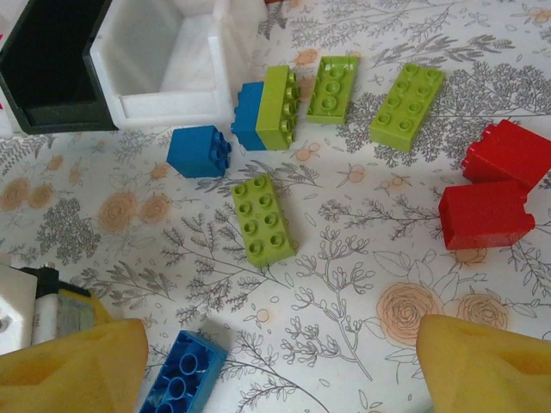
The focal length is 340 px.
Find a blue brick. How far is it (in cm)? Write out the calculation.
Pixel: (244, 128)
Edge pixels: (246, 84), (248, 150)
Span in pixels = √((248 − 246)² + (150 − 84)²) = 66 px
True span ≈ 5.6 cm
Distance = focal length × true span / span in pixels = 340 × 5.6 / 66 = 28.8 cm
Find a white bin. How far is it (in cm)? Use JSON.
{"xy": [170, 59], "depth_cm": 36.7}
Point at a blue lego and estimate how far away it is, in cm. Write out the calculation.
Pixel: (188, 374)
Edge pixels: (161, 369), (209, 394)
Span in pixels = √((209 − 161)² + (394 − 369)²) = 54 px
True span ≈ 3.6 cm
Distance = focal length × true span / span in pixels = 340 × 3.6 / 54 = 22.7 cm
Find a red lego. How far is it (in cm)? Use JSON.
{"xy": [483, 215], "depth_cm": 19.1}
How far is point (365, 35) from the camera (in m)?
0.307
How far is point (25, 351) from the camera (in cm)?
7.2
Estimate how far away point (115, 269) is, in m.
0.287
